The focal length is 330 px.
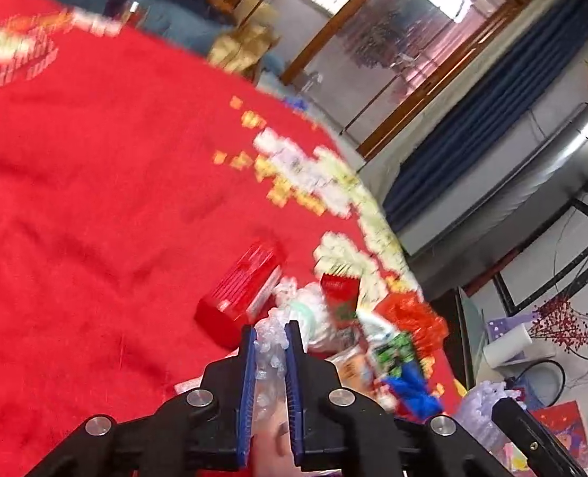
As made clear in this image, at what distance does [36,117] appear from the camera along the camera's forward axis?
0.623 feet

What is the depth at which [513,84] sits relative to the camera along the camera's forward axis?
1.544 metres

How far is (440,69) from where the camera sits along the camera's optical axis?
192.5 cm

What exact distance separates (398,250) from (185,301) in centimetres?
39.3

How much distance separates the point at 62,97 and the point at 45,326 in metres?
0.221

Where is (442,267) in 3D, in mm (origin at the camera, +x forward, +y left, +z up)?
(1827, -903, -160)

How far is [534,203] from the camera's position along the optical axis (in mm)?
1522

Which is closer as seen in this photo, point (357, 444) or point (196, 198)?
point (357, 444)

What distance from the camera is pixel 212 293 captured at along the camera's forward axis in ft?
0.624

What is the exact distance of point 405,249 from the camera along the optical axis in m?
2.310

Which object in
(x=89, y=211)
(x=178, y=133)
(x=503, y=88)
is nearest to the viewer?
(x=89, y=211)

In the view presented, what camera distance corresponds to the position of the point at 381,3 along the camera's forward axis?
6.331 feet

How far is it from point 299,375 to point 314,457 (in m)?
0.028

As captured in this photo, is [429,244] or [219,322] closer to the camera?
[219,322]

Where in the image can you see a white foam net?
(267, 371)

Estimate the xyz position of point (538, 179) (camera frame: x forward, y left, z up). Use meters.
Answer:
(1.476, -1.417, 0.360)

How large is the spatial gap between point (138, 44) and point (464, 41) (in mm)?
2322

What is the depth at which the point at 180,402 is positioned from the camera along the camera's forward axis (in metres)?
0.071
